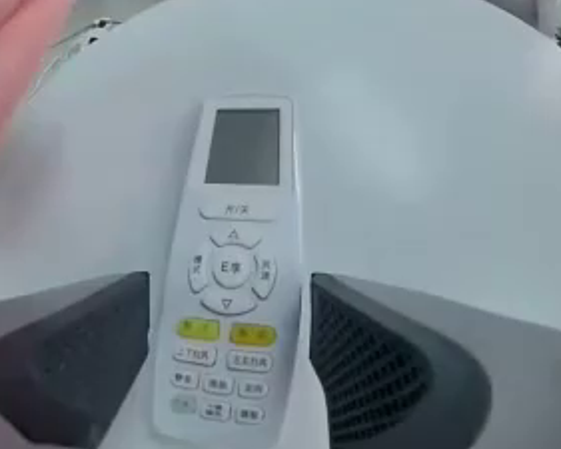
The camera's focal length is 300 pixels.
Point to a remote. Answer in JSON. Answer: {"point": [230, 222]}
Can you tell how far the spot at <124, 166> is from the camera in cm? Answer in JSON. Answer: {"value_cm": 15.2}
